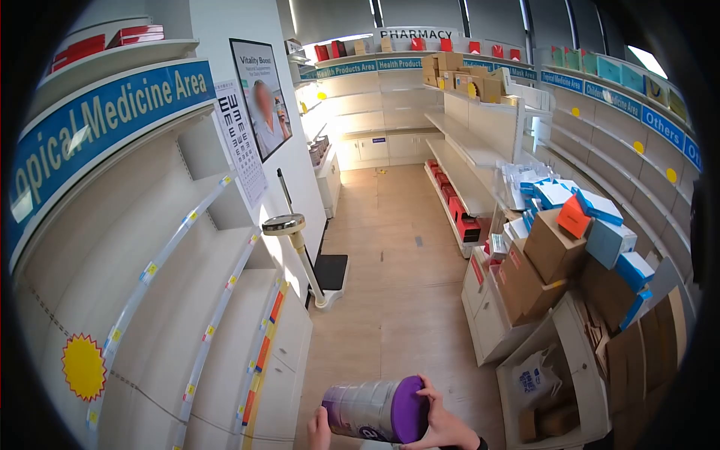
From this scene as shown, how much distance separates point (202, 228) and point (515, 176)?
6.226ft

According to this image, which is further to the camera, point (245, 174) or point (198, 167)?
point (245, 174)

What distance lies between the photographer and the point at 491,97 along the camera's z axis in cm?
109.8

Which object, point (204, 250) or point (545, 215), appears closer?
point (545, 215)

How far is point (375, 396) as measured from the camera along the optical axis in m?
0.295

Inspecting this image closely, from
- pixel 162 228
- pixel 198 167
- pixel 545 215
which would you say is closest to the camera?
pixel 162 228

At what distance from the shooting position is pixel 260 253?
1233 millimetres

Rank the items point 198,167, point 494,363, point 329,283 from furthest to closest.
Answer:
point 329,283
point 494,363
point 198,167

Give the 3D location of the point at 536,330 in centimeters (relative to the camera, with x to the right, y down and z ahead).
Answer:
(87.4, 49.0, 79.2)

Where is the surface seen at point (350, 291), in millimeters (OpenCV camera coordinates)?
(-60, 494, 1840)

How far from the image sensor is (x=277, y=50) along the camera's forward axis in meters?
1.354

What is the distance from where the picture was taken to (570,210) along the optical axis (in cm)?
49.4

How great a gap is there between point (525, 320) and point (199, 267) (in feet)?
4.613

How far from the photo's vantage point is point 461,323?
1602mm

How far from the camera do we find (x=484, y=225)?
77.41 inches

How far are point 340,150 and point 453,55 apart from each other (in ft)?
7.269

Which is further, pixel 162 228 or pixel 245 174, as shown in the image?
pixel 245 174

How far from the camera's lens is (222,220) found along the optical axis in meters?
1.042

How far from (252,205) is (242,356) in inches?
29.40

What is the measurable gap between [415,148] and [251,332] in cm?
366.0

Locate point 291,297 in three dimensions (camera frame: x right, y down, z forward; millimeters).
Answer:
(-382, 388, 1267)

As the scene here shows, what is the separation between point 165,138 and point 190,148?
14.8 cm

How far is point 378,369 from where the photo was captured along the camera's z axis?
126.2cm
